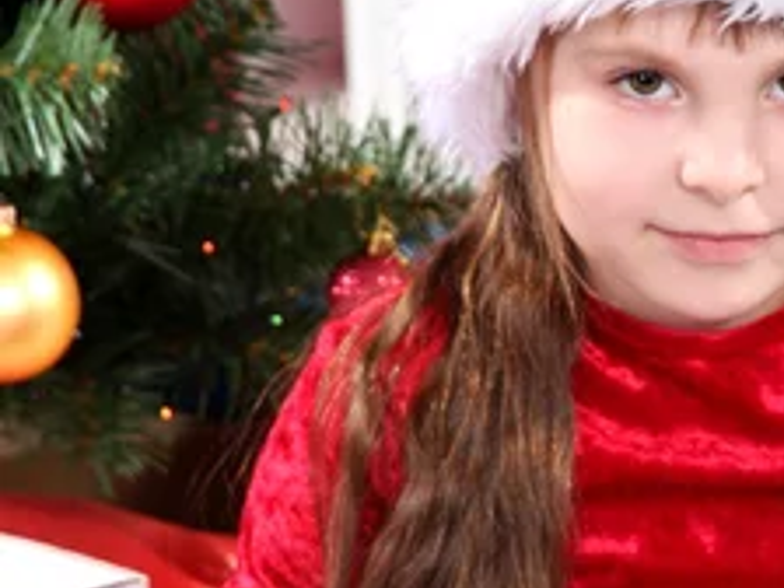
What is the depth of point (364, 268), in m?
2.38
